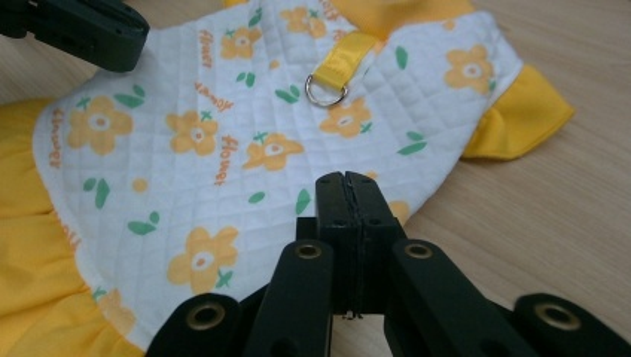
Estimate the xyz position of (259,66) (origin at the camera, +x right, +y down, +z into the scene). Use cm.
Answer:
(-3.4, -6.8, 19.7)

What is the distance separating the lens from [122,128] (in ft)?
0.56

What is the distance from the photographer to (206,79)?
0.19 m

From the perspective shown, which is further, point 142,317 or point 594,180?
point 594,180

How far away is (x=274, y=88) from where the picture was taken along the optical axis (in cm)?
18.5

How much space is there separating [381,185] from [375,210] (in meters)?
0.07

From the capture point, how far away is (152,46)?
195 mm

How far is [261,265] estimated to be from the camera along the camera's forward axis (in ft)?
0.42

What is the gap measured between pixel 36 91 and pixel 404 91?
0.796 ft

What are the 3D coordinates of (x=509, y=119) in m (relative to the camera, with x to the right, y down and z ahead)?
(0.102, -0.031, 0.168)

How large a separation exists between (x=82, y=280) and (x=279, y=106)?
0.12 meters

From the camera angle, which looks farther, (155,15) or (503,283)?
(155,15)

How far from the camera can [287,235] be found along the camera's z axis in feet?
0.46

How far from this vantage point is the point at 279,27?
7.85 inches

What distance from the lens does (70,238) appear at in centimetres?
14.8

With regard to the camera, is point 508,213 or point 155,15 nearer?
point 508,213

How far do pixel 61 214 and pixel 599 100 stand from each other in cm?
29.1
